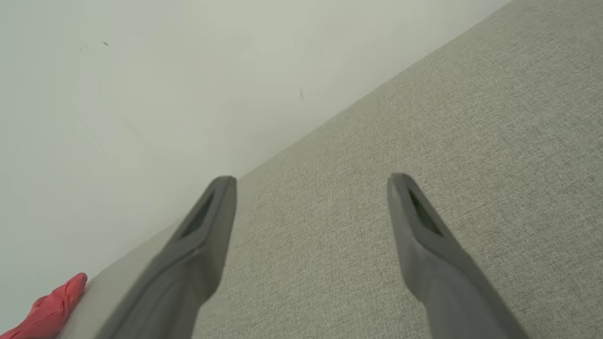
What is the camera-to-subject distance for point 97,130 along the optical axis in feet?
2.212

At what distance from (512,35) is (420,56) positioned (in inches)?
9.83

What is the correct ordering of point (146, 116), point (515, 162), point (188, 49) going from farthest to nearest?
point (146, 116) > point (188, 49) > point (515, 162)

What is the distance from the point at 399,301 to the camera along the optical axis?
0.692 ft

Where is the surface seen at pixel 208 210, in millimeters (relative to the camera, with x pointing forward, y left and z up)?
(97, 23, -10)

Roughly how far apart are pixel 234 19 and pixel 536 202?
1.608 ft

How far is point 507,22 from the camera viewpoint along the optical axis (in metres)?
0.353

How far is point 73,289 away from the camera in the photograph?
609mm

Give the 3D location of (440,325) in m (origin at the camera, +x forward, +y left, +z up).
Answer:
(0.072, -0.027, -0.031)

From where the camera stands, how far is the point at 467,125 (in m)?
0.273

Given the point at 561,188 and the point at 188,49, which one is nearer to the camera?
the point at 561,188

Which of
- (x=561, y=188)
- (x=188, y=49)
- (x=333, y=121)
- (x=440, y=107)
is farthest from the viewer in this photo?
(x=188, y=49)

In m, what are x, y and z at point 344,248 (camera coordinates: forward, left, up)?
(0.268, -0.030, -0.056)

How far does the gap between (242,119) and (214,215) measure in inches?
22.24

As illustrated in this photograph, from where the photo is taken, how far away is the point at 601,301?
149mm

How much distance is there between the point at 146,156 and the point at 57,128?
0.154m

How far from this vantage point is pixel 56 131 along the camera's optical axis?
2.235ft

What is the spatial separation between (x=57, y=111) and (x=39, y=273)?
44.1 cm

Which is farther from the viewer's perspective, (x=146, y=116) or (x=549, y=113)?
(x=146, y=116)

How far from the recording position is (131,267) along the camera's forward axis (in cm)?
52.9

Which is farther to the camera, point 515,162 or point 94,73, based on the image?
point 94,73

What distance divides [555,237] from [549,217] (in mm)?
12

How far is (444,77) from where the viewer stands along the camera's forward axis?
0.348m
